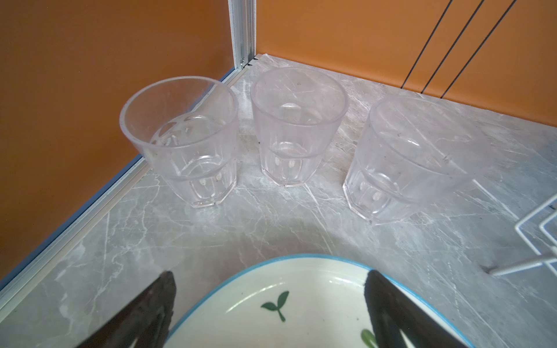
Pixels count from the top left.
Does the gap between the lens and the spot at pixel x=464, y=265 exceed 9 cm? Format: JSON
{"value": true}
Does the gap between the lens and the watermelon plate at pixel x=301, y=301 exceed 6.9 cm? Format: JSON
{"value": true}
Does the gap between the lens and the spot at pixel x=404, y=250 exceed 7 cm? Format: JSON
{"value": true}
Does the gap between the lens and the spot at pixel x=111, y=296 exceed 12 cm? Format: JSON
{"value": true}
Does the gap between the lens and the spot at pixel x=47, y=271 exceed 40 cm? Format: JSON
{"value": false}
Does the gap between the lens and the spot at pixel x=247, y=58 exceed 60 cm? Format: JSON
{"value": false}
